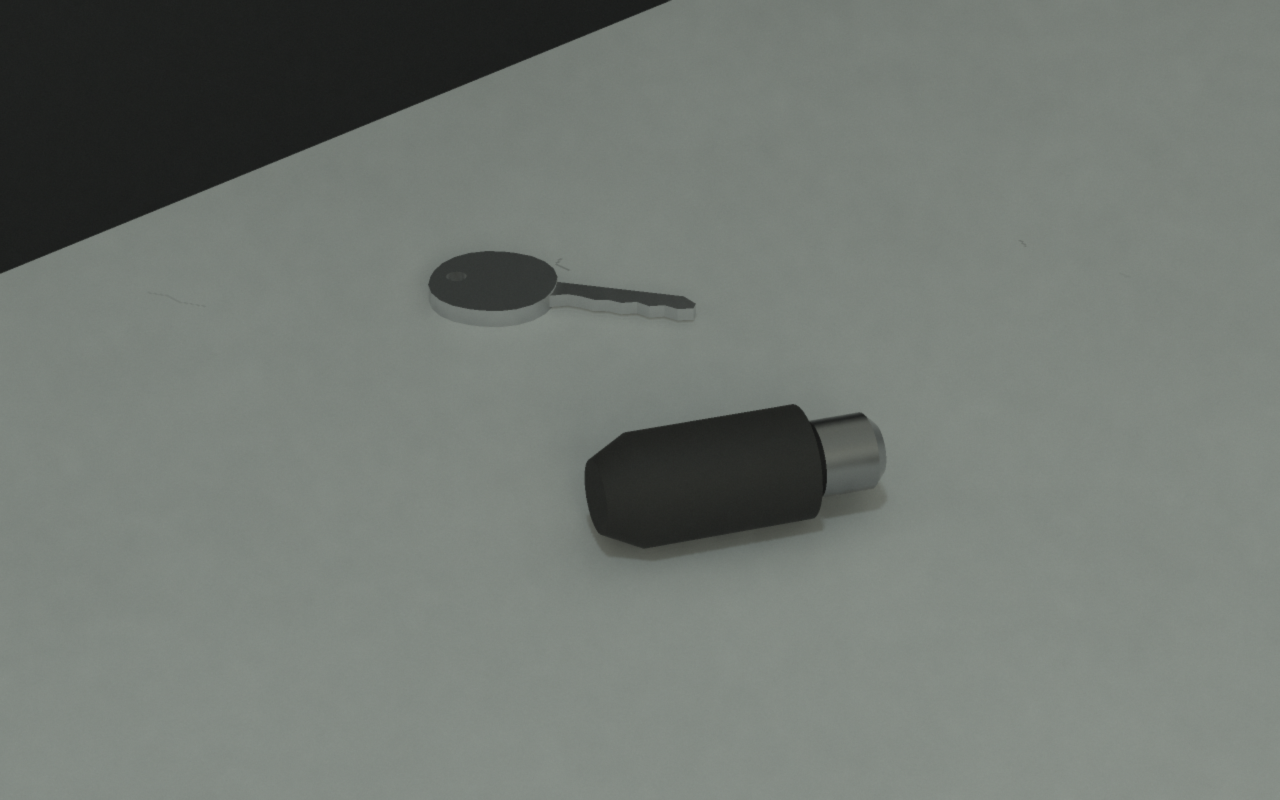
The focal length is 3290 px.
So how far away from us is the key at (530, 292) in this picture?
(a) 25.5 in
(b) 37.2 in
(a) 25.5 in
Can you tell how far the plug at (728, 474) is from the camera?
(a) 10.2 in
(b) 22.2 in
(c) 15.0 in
(b) 22.2 in
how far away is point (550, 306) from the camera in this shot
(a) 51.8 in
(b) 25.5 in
(b) 25.5 in
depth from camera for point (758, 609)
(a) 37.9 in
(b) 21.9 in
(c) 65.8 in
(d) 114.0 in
(b) 21.9 in
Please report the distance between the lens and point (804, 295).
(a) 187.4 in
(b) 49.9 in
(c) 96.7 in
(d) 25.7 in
(d) 25.7 in
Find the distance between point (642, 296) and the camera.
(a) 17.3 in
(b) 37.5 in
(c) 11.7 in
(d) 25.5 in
(d) 25.5 in
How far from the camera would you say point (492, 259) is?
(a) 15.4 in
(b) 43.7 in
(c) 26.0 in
(c) 26.0 in
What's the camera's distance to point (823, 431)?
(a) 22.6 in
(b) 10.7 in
(a) 22.6 in
